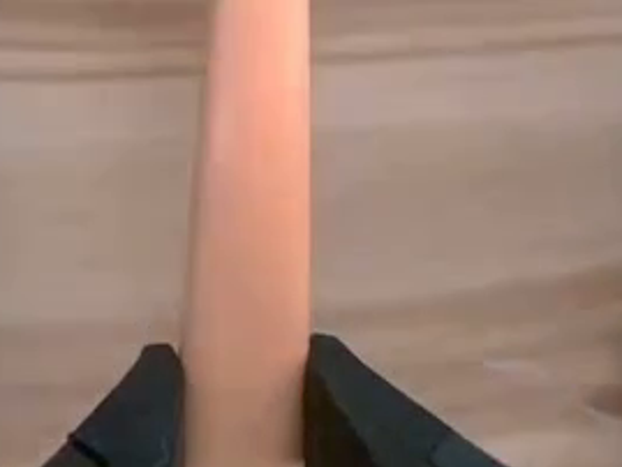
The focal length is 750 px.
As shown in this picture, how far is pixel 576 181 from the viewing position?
16.9 cm

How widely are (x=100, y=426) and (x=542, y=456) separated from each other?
13.5cm

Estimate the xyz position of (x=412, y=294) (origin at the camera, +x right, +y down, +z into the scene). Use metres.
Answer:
(0.021, 0.013, 0.168)

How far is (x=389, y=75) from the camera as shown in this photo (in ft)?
0.512

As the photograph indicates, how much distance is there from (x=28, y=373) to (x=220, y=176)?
0.280ft

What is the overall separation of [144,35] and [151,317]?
5.9cm

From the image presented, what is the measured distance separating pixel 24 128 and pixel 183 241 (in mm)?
40

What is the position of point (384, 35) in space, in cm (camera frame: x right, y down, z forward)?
(1.4, -3.9, 15.4)

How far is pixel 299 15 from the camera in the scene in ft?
0.312

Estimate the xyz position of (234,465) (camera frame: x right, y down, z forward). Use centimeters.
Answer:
(-1.0, 3.0, 9.6)

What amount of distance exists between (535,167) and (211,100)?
9.1 cm

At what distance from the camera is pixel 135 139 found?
0.149 m

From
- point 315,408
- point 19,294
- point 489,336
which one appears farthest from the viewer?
point 489,336

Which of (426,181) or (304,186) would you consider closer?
(304,186)

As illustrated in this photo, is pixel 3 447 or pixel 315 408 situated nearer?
pixel 315 408

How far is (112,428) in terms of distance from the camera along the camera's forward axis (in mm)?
74

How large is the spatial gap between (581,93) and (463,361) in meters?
0.061

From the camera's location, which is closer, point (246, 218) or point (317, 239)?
point (246, 218)

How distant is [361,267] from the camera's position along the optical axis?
0.540 ft

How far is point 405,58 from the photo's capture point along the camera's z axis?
0.156 meters

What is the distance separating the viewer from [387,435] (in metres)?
0.078

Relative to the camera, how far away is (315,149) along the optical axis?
156mm

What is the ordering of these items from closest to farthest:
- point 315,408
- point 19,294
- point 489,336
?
point 315,408
point 19,294
point 489,336
